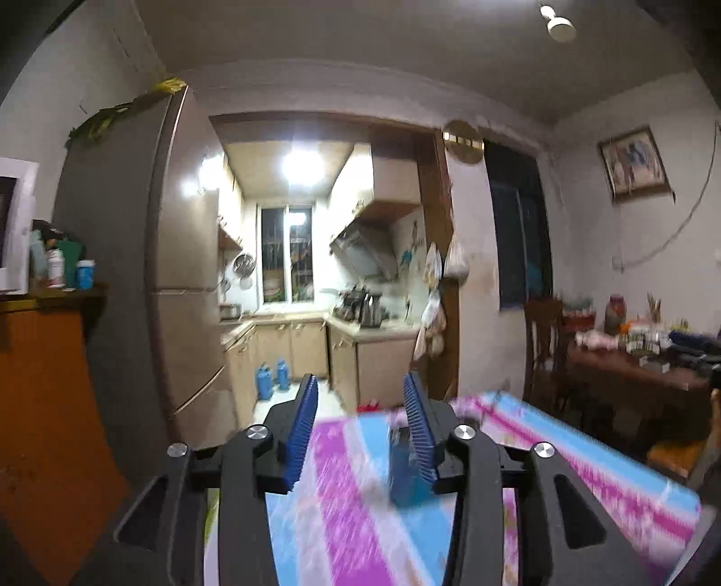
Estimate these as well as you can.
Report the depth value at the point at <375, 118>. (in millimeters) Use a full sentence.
The point at <375, 118> lies at roughly 1441 mm from the camera.
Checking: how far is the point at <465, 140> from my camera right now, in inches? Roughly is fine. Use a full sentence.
Seen from the camera, the point at <465, 140> lies at a depth of 63 in.
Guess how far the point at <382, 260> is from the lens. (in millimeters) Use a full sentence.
The camera sees the point at <382, 260> at a depth of 2471 mm.
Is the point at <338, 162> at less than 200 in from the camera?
yes
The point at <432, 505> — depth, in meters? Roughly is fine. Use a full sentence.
Seen from the camera, the point at <432, 505> lies at a depth of 0.36 m.
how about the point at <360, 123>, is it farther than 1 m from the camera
yes
